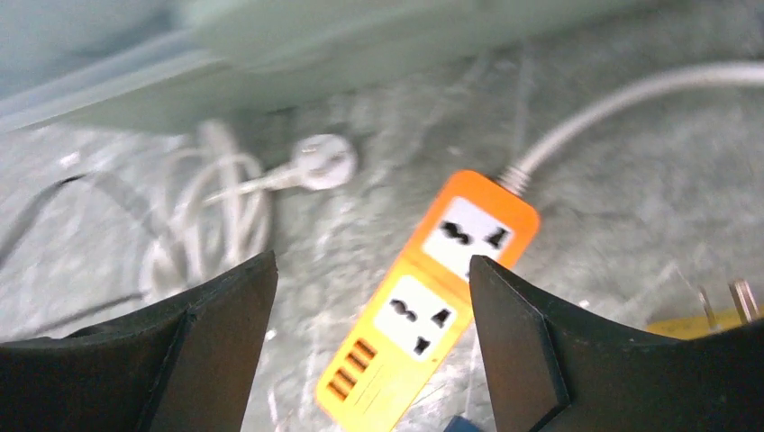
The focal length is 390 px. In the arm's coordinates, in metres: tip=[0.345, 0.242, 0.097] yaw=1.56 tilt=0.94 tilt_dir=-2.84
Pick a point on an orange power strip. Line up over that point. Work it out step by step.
Orange power strip: at (478, 222)
Spot straight below the gripper: (422, 250)
Offset right in the picture ≈ 0.028 m
Offset up in the picture ≈ 0.014 m
Picture right, in the arm's axes = (cos(yaw), sin(yaw)) = (cos(1.56), sin(1.56)) = (0.011, 1.000)
Picture up, in the arm's axes = (-sin(yaw), cos(yaw)) = (-1.000, 0.011)
Move = offset right × picture right + offset up × picture up = 0.028 × (0.011, 1.000) + 0.014 × (-1.000, 0.011) = (-0.014, 0.028) m
New position = tip + move = (0.345, 0.242) + (-0.014, 0.028) = (0.331, 0.270) m
Distance to move = √((-0.014)² + 0.028²) = 0.031 m
Already lined up (within 0.02 m)? 0.031 ≥ 0.02, so no
